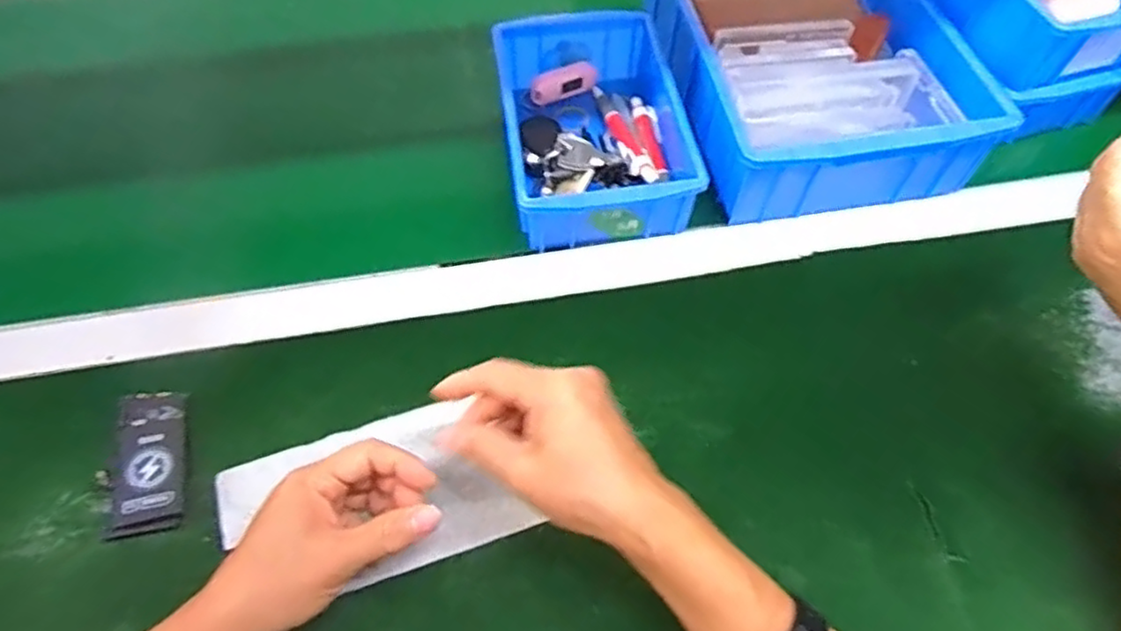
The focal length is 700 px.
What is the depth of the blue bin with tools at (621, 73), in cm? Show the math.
Opposite edges: (587, 11), (617, 240)
Actual size ≈ 18.8 cm
Apparent size = √((617 − 587)² + (240 − 11)²) = 231 px
Distance from the camera = focal length × actual size / apparent size = 700 × 18.8 / 231 = 57.0 cm
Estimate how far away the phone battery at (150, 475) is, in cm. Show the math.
Opposite edges: (157, 392), (143, 533)
Actual size ≈ 8.8 cm
Apparent size = √((157 − 143)² + (533 − 392)²) = 142 px
Distance from the camera = focal length × actual size / apparent size = 700 × 8.8 / 142 = 43.4 cm
